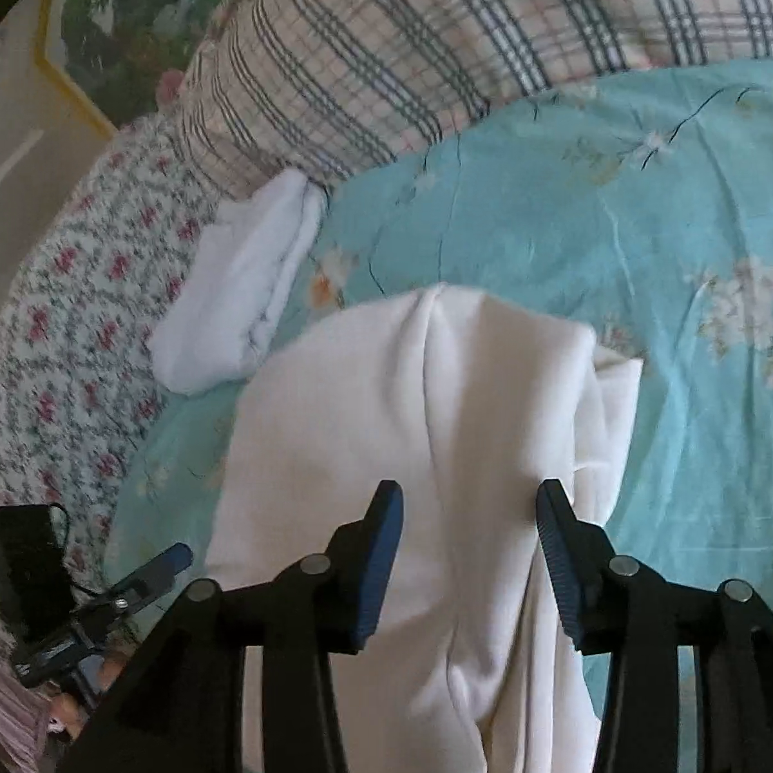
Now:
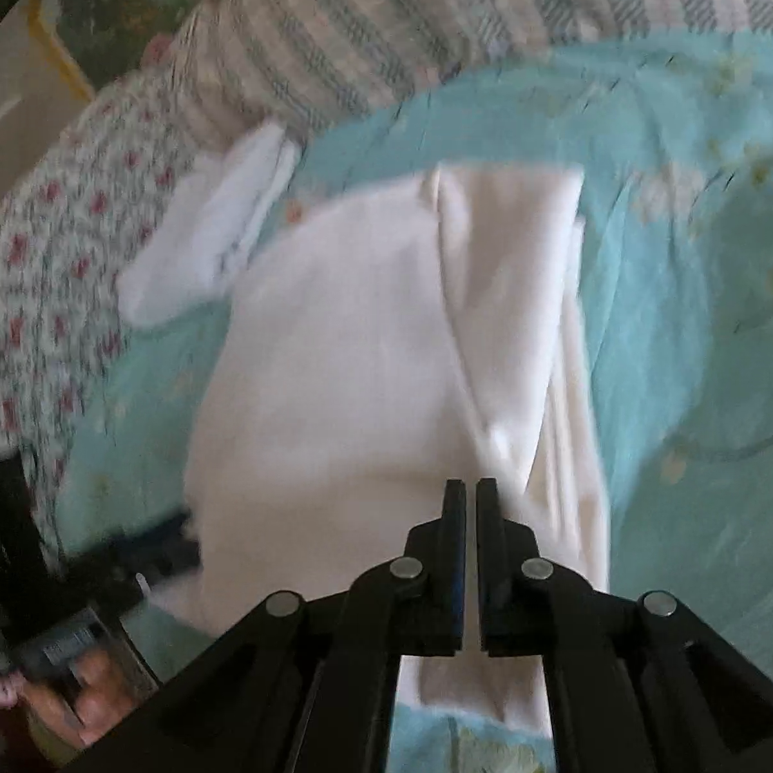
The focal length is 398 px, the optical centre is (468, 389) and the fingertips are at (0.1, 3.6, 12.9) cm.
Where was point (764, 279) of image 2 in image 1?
out of view
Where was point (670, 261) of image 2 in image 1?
[744, 420]
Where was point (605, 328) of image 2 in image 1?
[657, 534]
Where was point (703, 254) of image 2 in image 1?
out of view
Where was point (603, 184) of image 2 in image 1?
[668, 294]
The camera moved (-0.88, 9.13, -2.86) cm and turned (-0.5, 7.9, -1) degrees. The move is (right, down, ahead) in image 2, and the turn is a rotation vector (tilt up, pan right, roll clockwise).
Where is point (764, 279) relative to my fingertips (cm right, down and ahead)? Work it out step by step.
In image 1: out of view, so can't triangulate
Depth ≈ 16.1 cm
Right of the camera ≈ 15.7 cm
Down from the camera ≈ -5.8 cm
From the fingertips = (right, down, depth) - fingertips = (15.7, -5.8, 16.1) - (0.1, 3.6, 12.9) = (15.6, -9.4, 3.2) cm
Would the fingertips close on that exact spot? no
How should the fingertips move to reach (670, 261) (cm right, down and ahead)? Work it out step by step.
In image 1: (744, 420)
Lens distortion: too large to triangulate
Depth ≈ 20.1 cm
Right of the camera ≈ 11.8 cm
Down from the camera ≈ -7.4 cm
From the fingertips = (right, down, depth) - fingertips = (11.8, -7.4, 20.1) - (0.1, 3.6, 12.9) = (11.7, -11.0, 7.2) cm
Would the fingertips close on that exact spot? no
